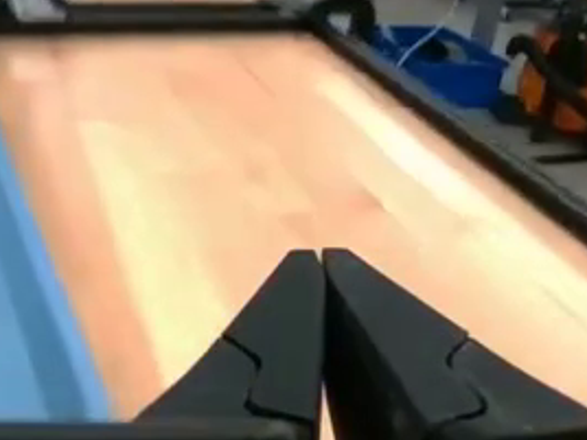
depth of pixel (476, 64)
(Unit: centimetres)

293.5 cm.

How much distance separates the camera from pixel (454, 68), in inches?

It's 113.3 in away.

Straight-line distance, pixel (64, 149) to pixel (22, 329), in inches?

About 7.9 in.

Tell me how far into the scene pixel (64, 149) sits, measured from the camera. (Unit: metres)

About 0.510 m.

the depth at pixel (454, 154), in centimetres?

It's about 59.0 cm away.

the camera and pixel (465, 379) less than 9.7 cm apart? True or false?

true

